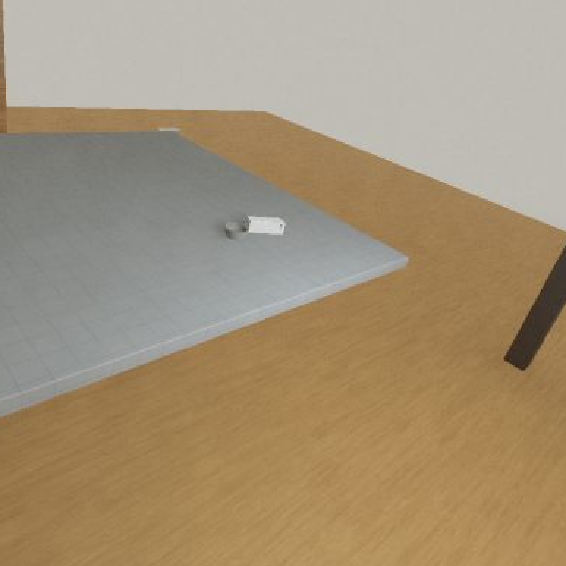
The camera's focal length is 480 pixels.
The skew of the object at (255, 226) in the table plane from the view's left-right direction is 20 degrees.
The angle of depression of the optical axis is 29 degrees.
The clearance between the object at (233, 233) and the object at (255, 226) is 18 millimetres.
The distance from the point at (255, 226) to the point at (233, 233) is 81 millimetres.
